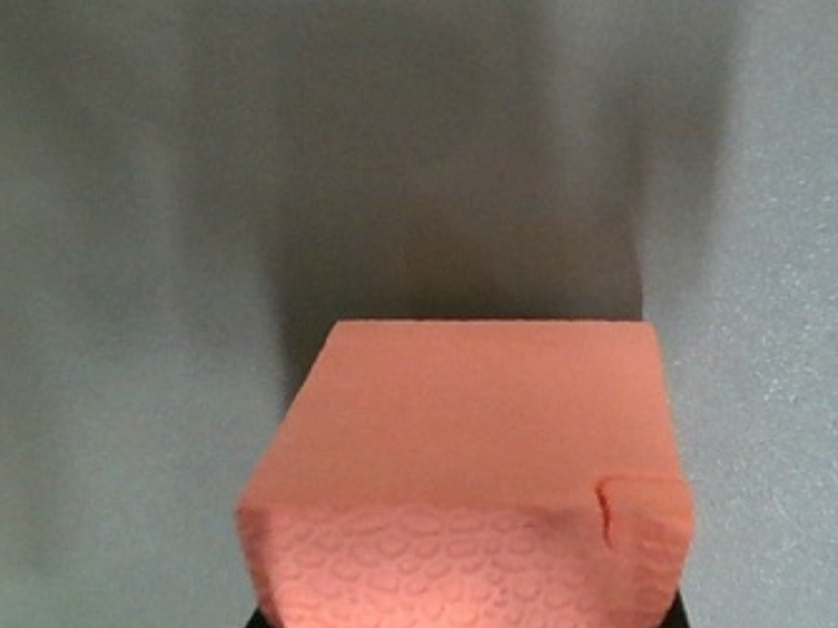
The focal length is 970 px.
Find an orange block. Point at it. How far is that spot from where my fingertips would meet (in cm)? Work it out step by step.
Where the fingertips would meet: at (476, 606), depth ≈ 16.4 cm
Orange block: at (465, 506), depth ≈ 11.9 cm
Forward = object depth - fingertip depth = 11.9 - 16.4 = -4.5 cm
Right of the fingertips ≈ 0.2 cm
Down from the fingertips ≈ -2.9 cm
Distance = sqrt(forward^2 + right^2 + down^2) = sqrt((-4.5)^2 + 0.2^2 + (-2.9)^2) = 5.4 cm
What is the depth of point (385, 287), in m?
0.191
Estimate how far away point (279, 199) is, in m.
0.186
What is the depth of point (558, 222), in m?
0.184
